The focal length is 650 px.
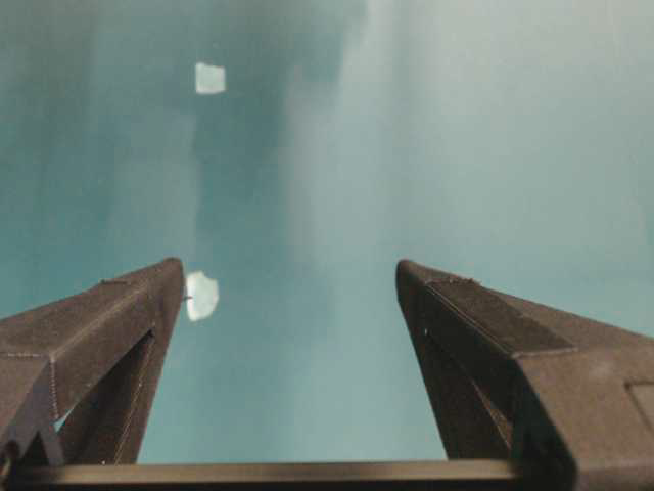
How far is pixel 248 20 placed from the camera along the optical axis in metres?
0.24

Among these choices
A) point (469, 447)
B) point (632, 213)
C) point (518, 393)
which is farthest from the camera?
point (632, 213)

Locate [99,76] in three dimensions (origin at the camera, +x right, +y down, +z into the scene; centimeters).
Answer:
(-7.6, -5.8, 23.0)

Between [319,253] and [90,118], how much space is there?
0.09 meters

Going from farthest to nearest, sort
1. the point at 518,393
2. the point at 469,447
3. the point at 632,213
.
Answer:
1. the point at 632,213
2. the point at 469,447
3. the point at 518,393

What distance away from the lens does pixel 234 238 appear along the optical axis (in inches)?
8.74

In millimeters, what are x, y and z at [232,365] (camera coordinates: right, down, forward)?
(-27, 41, 213)

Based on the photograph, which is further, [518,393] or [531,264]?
[531,264]

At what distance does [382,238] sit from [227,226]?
54 millimetres

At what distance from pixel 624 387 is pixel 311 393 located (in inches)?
5.79

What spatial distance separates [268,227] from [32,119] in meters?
0.09

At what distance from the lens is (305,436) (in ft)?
0.69

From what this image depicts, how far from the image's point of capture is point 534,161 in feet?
0.79

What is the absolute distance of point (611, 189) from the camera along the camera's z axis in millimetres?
243

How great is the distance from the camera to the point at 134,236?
21.8cm

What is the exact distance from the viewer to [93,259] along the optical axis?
21.5 centimetres

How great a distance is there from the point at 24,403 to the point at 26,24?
0.20 meters

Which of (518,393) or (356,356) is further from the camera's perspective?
(356,356)

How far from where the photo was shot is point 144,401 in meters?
0.13

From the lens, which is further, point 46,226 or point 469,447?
point 46,226

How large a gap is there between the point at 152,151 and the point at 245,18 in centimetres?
6.2

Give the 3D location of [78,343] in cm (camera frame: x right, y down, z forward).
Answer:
(-3.3, 1.4, 9.1)

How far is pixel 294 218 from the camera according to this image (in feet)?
0.74
